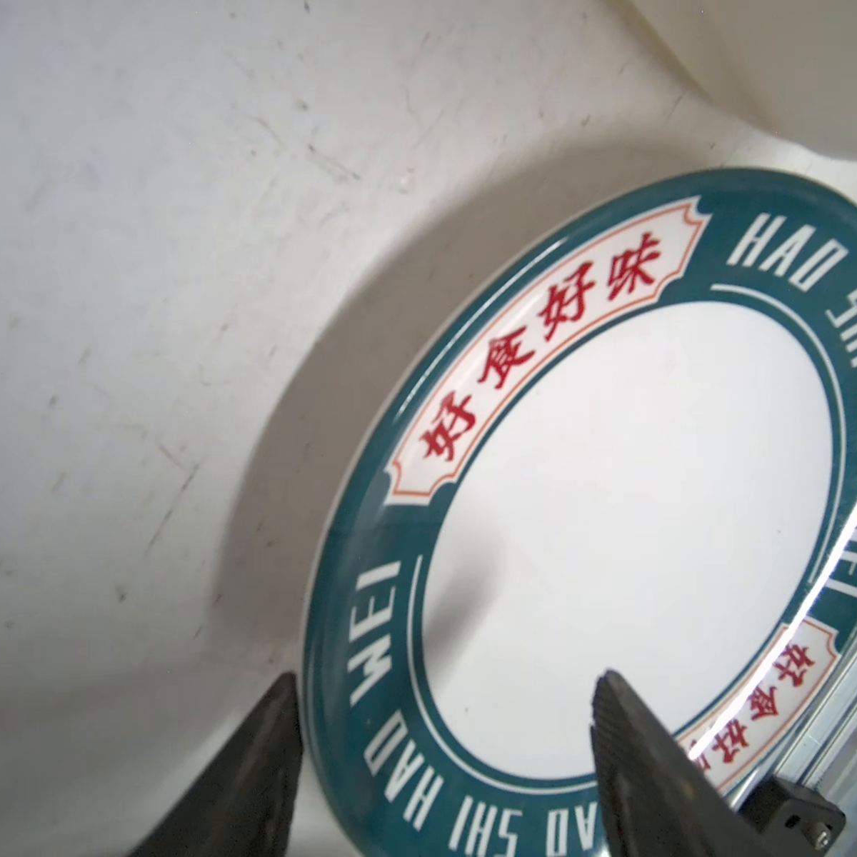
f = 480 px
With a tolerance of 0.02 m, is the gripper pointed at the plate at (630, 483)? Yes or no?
No.
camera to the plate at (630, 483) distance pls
0.116 m.
